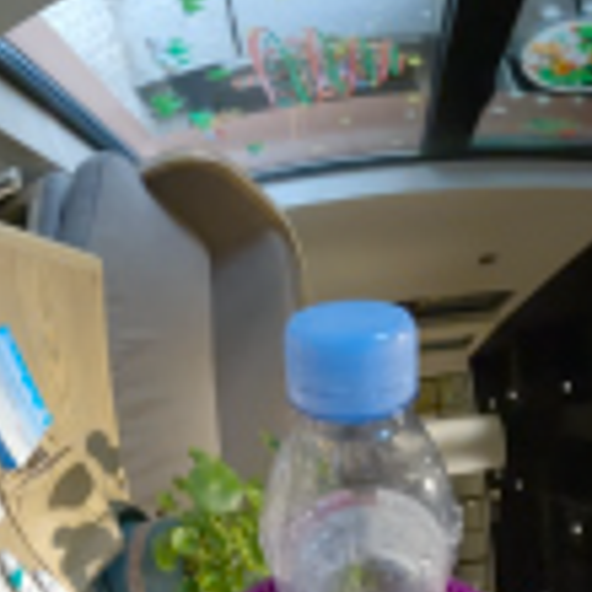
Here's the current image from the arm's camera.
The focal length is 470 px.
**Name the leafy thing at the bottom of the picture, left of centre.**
A green plant

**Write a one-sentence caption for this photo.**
A tilted indoor view shows a clear plastic object in front of a grey seat, with greenery and a window decorated with colourful shapes.

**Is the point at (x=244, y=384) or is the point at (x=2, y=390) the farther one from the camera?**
point at (x=244, y=384)

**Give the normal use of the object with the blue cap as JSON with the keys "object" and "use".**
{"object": "bottle", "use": "holding liquid, such as a drink"}

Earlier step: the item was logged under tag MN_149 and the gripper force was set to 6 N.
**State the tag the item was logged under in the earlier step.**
The item was logged under tag MN_149.

